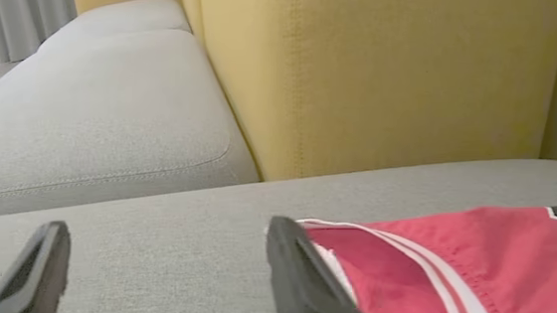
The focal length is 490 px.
what depth is point (311,215) at
Reply in plain English.
Answer: I'd say 15.4 inches.
Can you tell how far point (177,78) is from the camera? Reply in plain English.
Answer: Maybe 37.0 inches.
What's the depth of point (249,233) in this frame? Reply in plain English.
Answer: It's about 14.3 inches away.
Straight-line distance, point (311,215) to point (183,86)? Reply in plain English.
Answer: I get 21.5 inches.
Depth reading at point (464,70)? Reply in plain English.
Answer: Around 22.5 inches.
Okay, point (183,86) versus point (354,113): which one's closer to the camera? Reply in plain English.
Answer: That would be point (354,113).
What is the distance between the camera and point (105,3)? Reply in plain English.
Answer: 107.3 inches.
